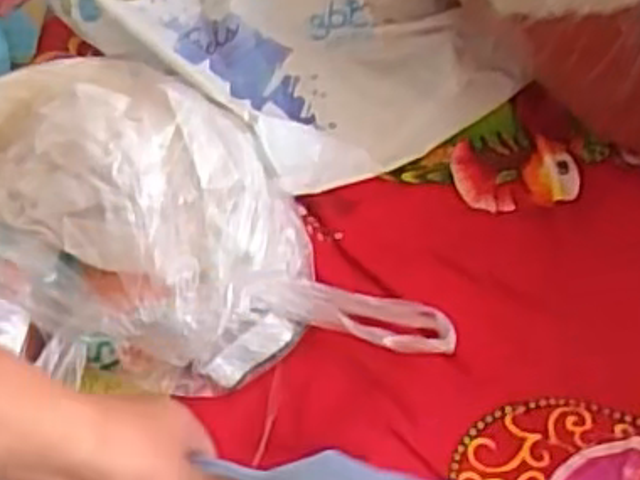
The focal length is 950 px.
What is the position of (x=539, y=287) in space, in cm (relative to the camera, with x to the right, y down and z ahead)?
(14.9, 3.5, 71.0)

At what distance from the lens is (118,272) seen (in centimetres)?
60.1

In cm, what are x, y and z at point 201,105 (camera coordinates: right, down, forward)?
(-7.8, -8.5, 61.3)

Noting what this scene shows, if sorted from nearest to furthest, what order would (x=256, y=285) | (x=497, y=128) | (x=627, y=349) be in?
(x=256, y=285)
(x=627, y=349)
(x=497, y=128)

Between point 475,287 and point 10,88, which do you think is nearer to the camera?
point 10,88

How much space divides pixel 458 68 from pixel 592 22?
0.135m

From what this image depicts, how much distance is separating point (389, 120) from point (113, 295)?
0.910ft

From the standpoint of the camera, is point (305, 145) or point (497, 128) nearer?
point (305, 145)

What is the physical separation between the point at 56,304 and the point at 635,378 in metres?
0.389

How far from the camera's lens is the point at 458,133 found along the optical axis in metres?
0.773

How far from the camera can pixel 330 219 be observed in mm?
725

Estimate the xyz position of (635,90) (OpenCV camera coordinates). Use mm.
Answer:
(206, -98, 710)

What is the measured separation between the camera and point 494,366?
66.7 centimetres

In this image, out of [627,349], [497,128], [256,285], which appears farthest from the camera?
[497,128]

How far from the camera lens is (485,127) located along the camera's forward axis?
774mm

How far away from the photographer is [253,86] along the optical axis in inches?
28.76

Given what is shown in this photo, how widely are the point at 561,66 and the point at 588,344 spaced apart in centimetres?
19.2

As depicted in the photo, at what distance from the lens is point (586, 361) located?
68.3cm

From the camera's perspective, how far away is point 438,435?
64.2 centimetres

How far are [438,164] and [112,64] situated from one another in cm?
26.0

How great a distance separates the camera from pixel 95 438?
0.396 metres

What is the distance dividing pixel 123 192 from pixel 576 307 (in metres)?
0.326

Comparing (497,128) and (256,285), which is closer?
(256,285)
